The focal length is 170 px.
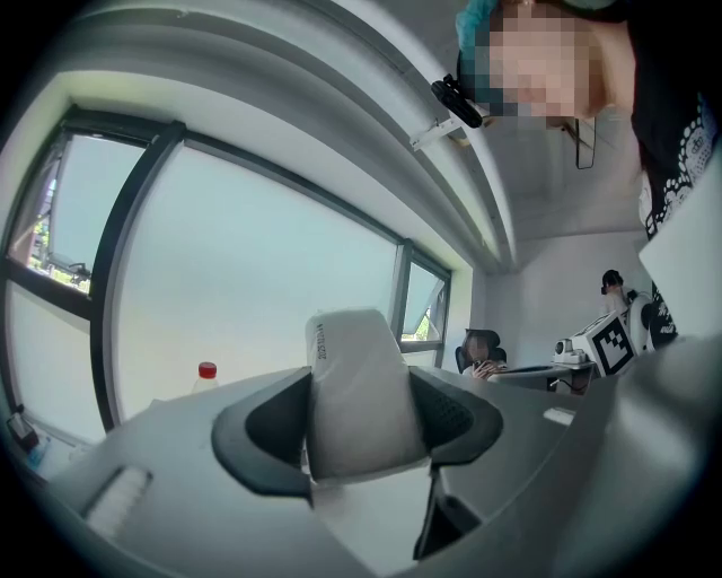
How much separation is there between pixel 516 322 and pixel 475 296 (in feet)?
2.856

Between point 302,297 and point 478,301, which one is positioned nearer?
point 302,297

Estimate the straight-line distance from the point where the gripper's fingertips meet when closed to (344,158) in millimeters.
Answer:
832

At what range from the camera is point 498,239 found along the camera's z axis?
1.394 meters

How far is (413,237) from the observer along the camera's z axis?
1.312 metres

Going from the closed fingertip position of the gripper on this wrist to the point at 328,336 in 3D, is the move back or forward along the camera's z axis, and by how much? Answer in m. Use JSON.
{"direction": "back", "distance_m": 0.018}

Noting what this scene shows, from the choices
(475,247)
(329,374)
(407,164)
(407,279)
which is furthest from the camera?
(475,247)

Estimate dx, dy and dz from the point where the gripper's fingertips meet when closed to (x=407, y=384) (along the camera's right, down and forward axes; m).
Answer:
(0.016, -0.002, -0.030)

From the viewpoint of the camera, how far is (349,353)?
3.33 inches

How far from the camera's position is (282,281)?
828mm

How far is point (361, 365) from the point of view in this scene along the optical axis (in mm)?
81

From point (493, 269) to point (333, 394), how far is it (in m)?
2.770

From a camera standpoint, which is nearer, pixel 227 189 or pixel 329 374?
pixel 329 374

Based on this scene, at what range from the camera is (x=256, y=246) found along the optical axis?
0.743 metres

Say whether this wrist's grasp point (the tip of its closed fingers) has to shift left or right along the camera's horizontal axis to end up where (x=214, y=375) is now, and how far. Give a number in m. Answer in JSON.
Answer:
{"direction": "left", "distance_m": 0.255}

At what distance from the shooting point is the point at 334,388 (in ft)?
0.249

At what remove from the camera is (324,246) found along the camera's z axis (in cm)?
98.7

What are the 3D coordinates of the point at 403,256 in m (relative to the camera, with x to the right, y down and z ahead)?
(0.334, -0.239, 1.347)

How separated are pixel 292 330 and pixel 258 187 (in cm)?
77.3

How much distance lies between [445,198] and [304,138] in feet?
3.256

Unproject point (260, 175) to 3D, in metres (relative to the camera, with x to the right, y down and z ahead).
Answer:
(-0.540, -0.587, 0.729)

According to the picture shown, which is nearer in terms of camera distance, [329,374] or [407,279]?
[329,374]

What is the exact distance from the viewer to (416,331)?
1861mm

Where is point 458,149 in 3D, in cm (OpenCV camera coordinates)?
(54.0, -76.6, 72.4)

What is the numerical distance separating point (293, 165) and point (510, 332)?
289.5 centimetres

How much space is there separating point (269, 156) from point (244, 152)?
0.129m

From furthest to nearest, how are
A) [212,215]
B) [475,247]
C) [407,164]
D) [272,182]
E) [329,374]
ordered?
[475,247]
[407,164]
[272,182]
[212,215]
[329,374]
